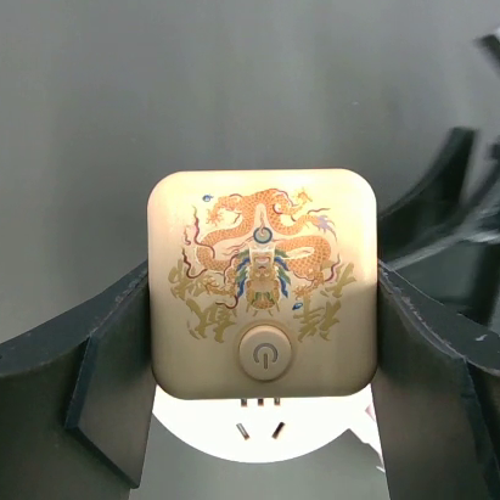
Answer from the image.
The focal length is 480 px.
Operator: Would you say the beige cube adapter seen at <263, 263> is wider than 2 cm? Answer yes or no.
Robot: yes
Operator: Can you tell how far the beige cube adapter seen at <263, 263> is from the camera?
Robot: 11.3 cm
